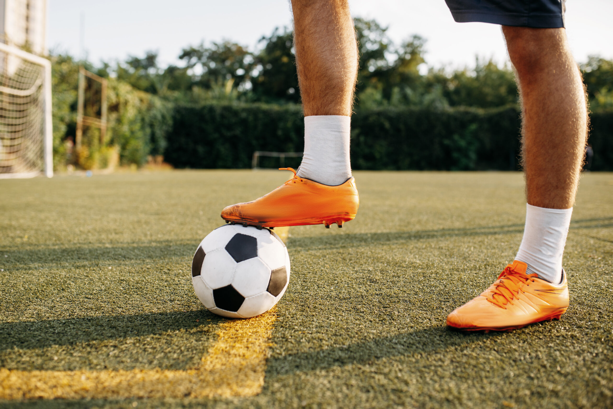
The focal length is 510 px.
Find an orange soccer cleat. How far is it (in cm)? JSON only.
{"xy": [298, 204], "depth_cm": 116.2}
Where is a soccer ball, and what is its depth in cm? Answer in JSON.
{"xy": [240, 271], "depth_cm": 105.2}
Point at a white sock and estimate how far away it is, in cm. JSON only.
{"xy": [544, 241], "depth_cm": 104.4}
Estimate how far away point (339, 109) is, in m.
1.158
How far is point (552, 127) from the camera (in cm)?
100.6
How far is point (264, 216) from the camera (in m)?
1.139
